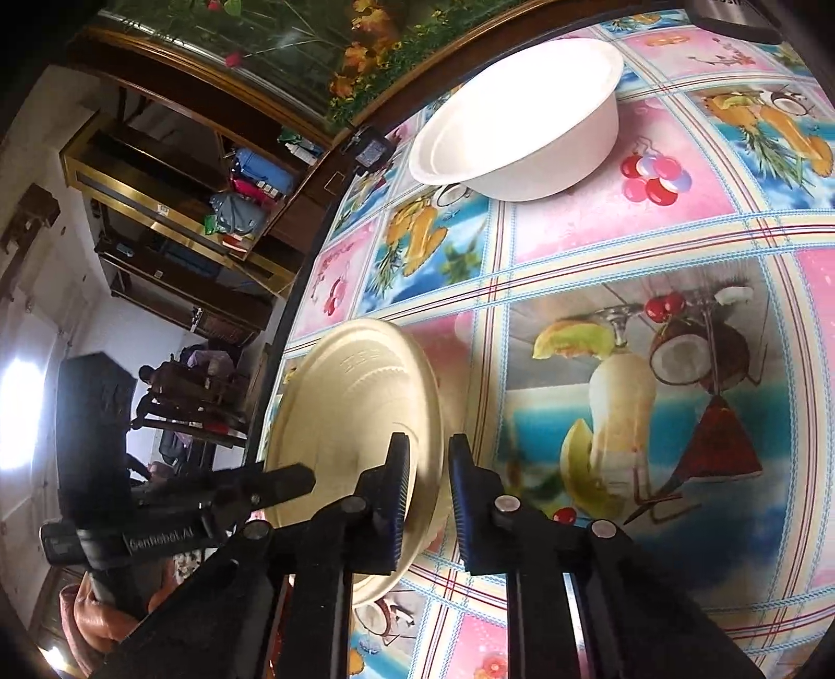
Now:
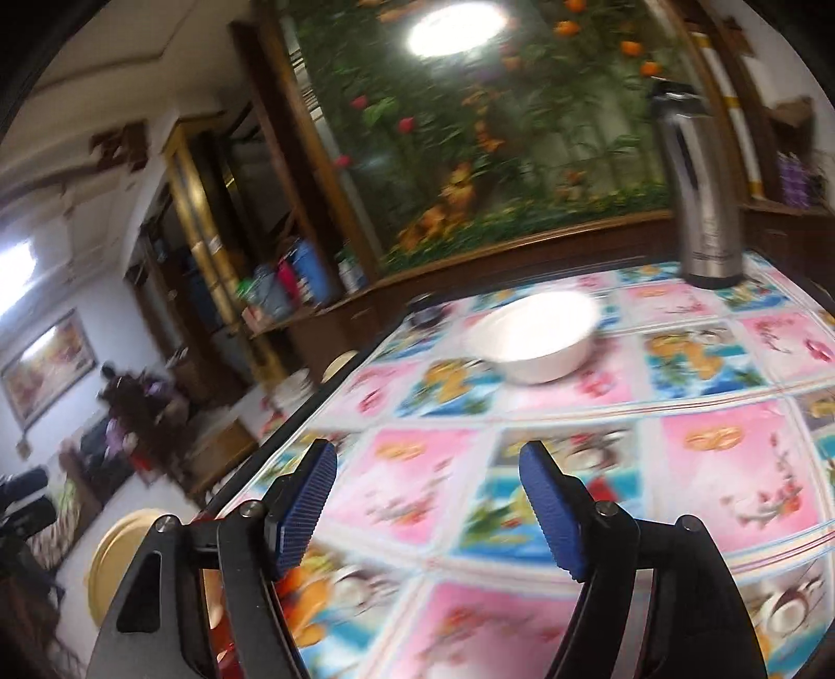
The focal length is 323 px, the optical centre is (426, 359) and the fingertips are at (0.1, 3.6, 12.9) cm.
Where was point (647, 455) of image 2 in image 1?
[800, 349]
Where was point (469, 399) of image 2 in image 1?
[449, 253]
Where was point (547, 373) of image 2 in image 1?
[561, 175]
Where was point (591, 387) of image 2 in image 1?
[648, 187]
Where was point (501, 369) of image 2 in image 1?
[483, 187]
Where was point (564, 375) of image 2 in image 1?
[590, 173]
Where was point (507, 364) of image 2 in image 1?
[488, 176]
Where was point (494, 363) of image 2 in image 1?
[469, 181]
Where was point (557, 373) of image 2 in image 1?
[577, 171]
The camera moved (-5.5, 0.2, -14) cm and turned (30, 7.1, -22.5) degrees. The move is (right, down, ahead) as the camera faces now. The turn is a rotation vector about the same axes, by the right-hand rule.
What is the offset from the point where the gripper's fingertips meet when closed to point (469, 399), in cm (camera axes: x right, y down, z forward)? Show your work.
Match in image 1: (449, 253)
Lens distortion: small
With the camera's turn undone = (449, 253) rotated by (-30, -7.1, 22.5) degrees = (414, 431)
Shift in x = 414 - 469 = -55 px
Pixels from centre = 414 - 426 = -12 px
Depth = (focal length * move right - pixels from centre * move ahead) / shift = (323 * (-5.5) - (-12) * (-14)) / (-55) = (-1776.5 - 168) / (-55) = -1944.5 / (-55) = 35.4 cm
Right of the camera: about 4.9 cm
Down from the camera: about 4.5 cm
From the fingertips = (right, down, depth) - fingertips = (4.9, 4.5, 35.4) - (0.1, 3.6, 12.9) = (4.8, 0.9, 22.5) cm
Would the fingertips close on that exact spot? no
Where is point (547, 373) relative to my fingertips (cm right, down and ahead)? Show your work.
Match in image 1: (561, 175)
Lens distortion: too large to triangulate
Estimated depth: about 30.0 cm
Right of the camera: about 11.9 cm
Down from the camera: about 1.4 cm
From the fingertips = (right, down, depth) - fingertips = (11.9, 1.4, 30.0) - (0.1, 3.6, 12.9) = (11.8, -2.2, 17.1) cm
Would the fingertips close on that exact spot? no
